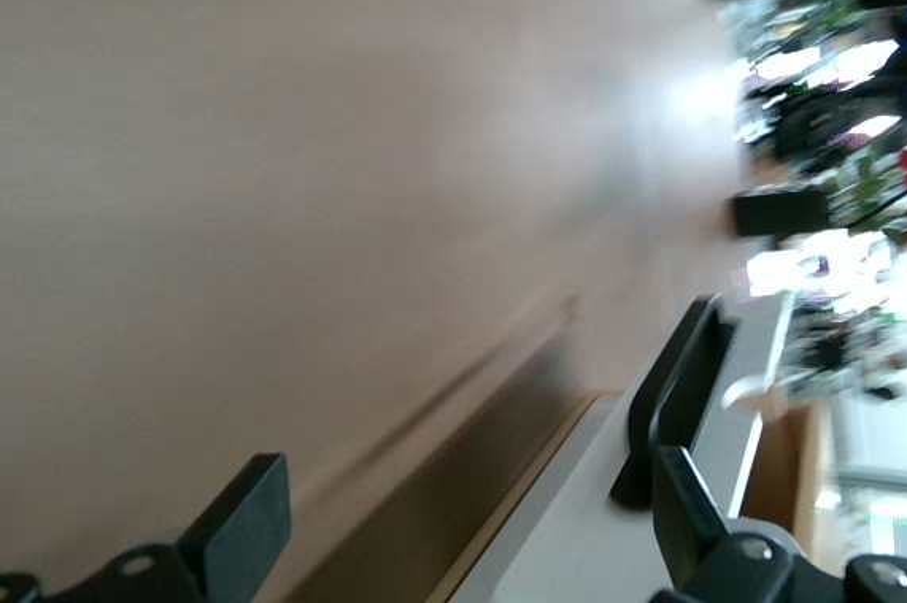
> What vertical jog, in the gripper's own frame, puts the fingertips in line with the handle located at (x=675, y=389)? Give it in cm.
down 6 centimetres
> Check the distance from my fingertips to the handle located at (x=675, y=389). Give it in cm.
26 centimetres
